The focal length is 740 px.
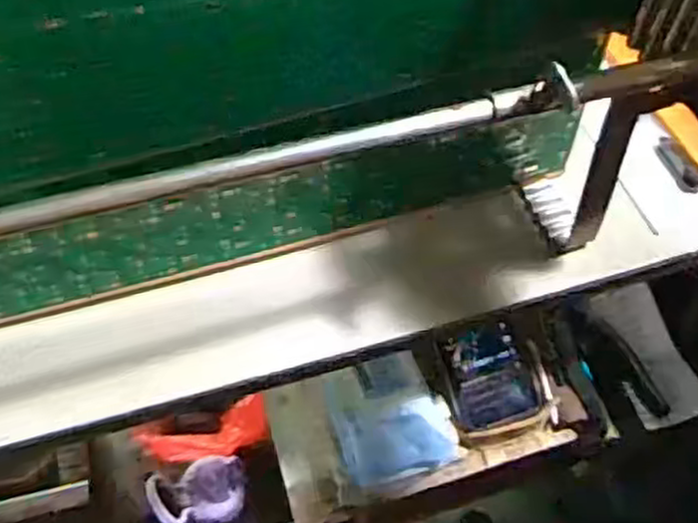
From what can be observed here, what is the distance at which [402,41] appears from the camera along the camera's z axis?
0.392 meters

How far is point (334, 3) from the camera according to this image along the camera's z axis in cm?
35.9

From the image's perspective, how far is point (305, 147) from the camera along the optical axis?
34.5 centimetres

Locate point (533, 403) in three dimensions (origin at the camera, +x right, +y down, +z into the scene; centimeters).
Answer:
(17.1, 13.0, 68.4)

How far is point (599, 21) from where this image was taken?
1.376ft

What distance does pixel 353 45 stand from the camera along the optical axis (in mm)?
386

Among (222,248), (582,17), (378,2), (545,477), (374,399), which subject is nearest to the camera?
(378,2)

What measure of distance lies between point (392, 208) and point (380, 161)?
0.125 ft

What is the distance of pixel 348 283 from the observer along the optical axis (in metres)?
0.518

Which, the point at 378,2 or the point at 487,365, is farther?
the point at 487,365

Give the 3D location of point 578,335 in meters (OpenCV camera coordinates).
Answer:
(0.223, 0.071, 0.716)

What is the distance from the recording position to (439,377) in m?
0.697

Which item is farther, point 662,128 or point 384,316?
point 662,128

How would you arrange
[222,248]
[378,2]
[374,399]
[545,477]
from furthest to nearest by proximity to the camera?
[545,477]
[374,399]
[222,248]
[378,2]

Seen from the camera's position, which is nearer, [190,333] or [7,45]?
[7,45]

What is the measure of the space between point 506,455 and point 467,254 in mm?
248

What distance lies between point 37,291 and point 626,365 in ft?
1.702

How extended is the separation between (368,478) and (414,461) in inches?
1.64

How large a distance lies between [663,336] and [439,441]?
24.0cm

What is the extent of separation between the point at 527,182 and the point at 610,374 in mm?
246

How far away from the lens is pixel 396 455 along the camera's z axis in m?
0.640

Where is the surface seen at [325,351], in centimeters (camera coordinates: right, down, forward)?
(-1.5, 6.0, 50.9)

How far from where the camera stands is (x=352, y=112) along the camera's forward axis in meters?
0.417
